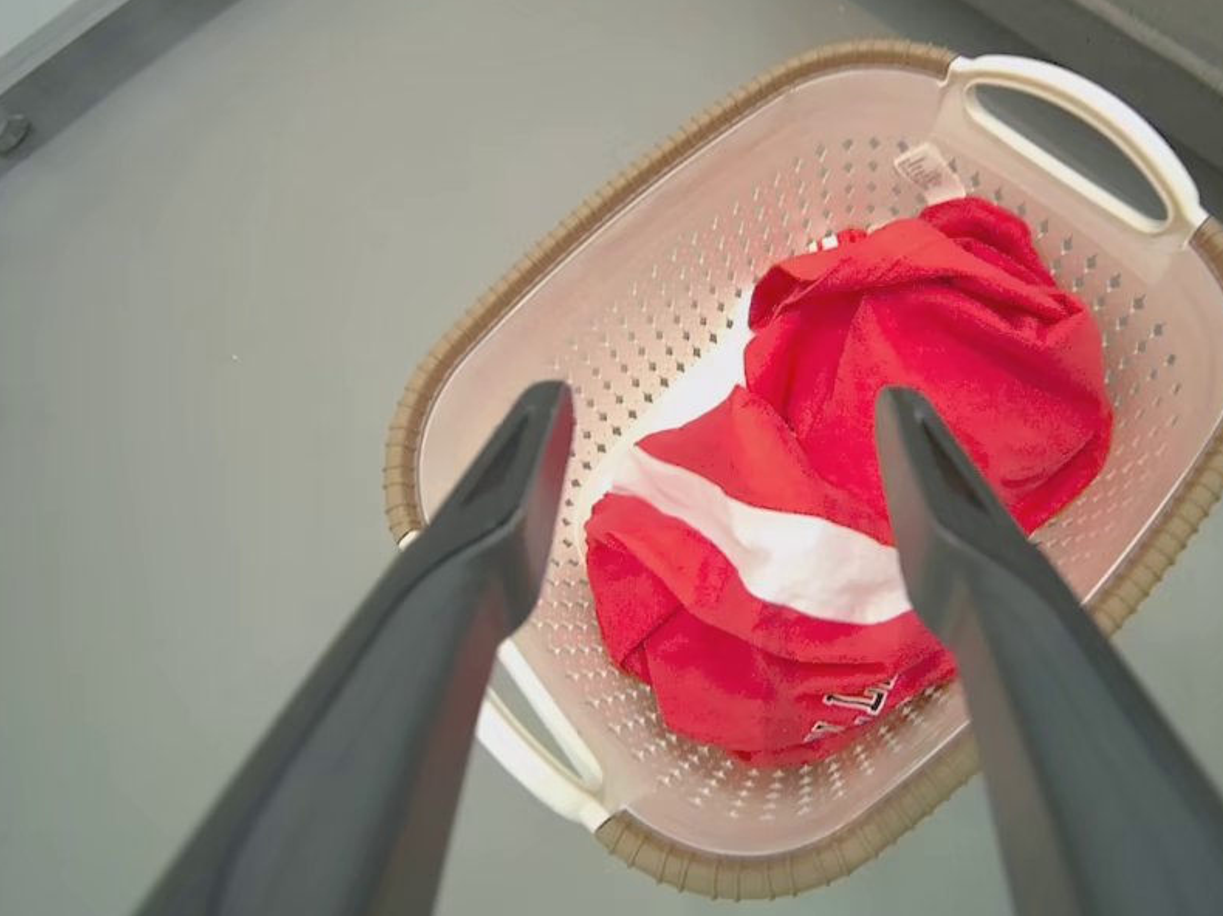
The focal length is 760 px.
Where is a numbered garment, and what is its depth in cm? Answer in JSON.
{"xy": [759, 621], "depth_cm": 28.7}
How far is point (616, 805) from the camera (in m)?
0.231
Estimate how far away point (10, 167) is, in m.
0.610
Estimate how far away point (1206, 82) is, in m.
0.335
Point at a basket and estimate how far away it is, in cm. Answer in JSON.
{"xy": [615, 304], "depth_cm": 35.1}
